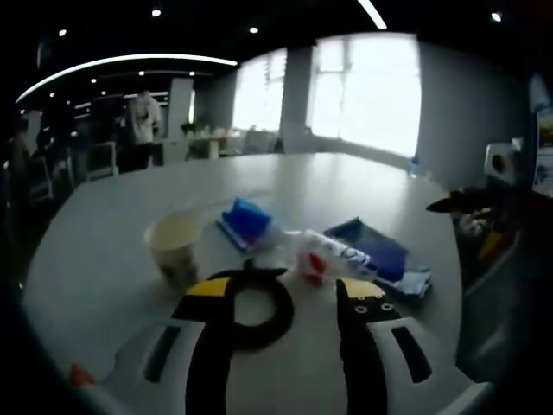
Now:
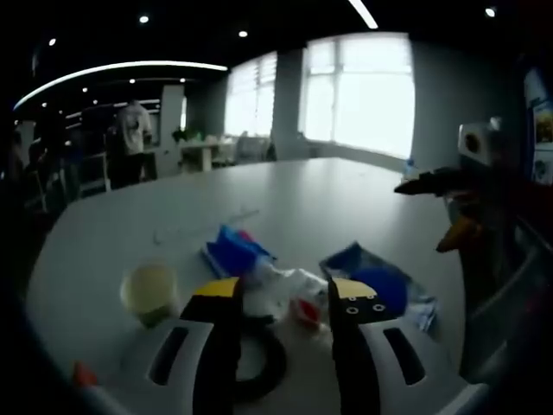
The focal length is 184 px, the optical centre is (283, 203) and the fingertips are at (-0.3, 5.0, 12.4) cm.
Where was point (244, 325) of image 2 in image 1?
[255, 279]
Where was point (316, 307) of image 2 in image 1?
[324, 258]
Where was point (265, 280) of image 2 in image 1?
[276, 242]
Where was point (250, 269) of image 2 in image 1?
[263, 231]
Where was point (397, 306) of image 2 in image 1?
[396, 275]
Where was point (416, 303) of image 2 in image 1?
[414, 272]
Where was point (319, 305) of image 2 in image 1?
[325, 256]
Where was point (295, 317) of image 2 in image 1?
[303, 272]
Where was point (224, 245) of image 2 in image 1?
[238, 214]
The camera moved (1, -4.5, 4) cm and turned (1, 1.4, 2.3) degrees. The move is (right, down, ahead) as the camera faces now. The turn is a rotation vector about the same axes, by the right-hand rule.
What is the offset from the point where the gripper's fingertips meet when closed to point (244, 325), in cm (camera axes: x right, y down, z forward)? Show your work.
Same point in image 1: (255, 279)
Lens distortion: too large to triangulate
Depth by eye ≈ 18.2 cm
Right of the camera ≈ -4.7 cm
Down from the camera ≈ 14.6 cm
From the fingertips = (right, down, depth) - fingertips = (-4.7, 14.6, 18.2) - (-0.3, 5.0, 12.4) = (-4.4, 9.6, 5.8) cm
Would closing now pinch that exact spot? no
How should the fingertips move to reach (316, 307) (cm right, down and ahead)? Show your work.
Same point in image 1: (324, 258)
Lens distortion: too large to triangulate
Depth by eye ≈ 18.1 cm
Right of the camera ≈ 3.7 cm
Down from the camera ≈ 11.7 cm
From the fingertips = (right, down, depth) - fingertips = (3.7, 11.7, 18.1) - (-0.3, 5.0, 12.4) = (4.0, 6.7, 5.7) cm
Would closing now pinch that exact spot? no
